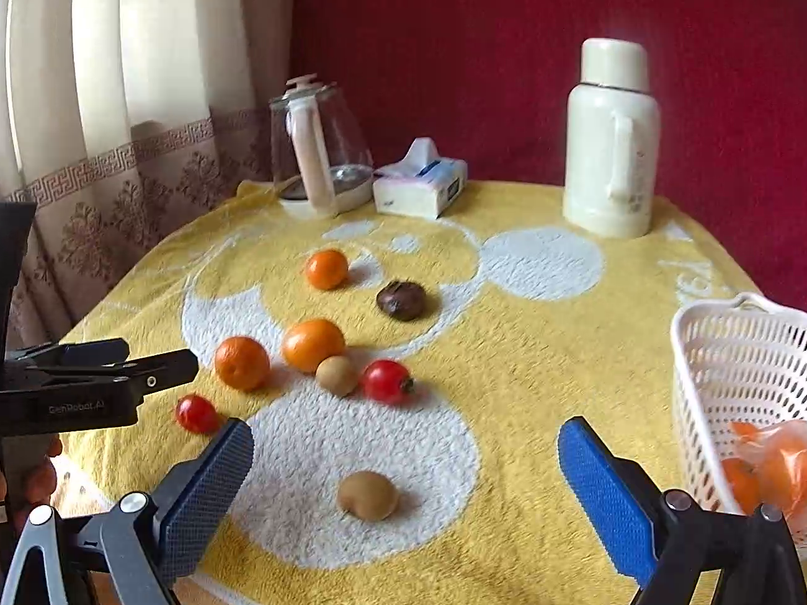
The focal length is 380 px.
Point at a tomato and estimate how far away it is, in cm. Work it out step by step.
Location: (387, 383)
Edges: (363, 373), (412, 389)
Apparent size = √((412 - 363)² + (389 - 373)²) = 52 px
True size ≈ 3.2 cm
Depth = focal length · true size / apparent size = 380 · 3.2 / 52 = 23.4 cm
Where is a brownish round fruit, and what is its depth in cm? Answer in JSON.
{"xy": [366, 494], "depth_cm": 16.6}
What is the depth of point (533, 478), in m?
0.184
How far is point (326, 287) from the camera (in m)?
0.356
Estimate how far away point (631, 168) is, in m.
0.354
